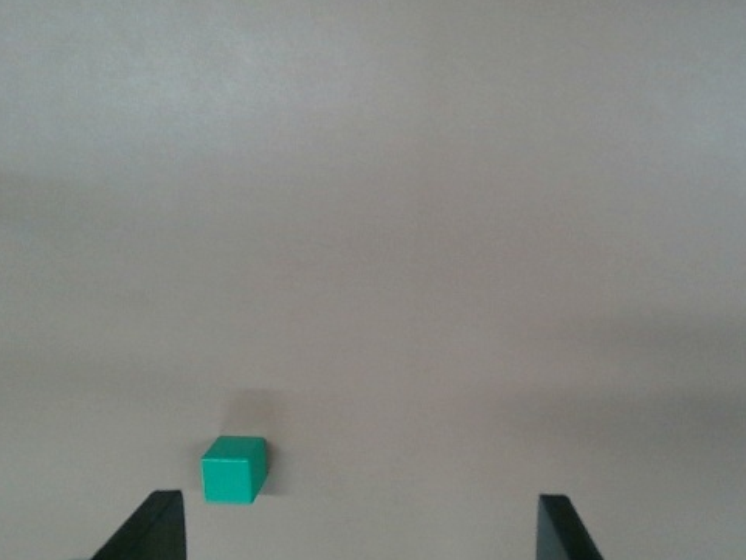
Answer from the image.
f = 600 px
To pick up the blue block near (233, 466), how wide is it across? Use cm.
6.3 centimeters

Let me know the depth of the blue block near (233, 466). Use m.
0.577 meters

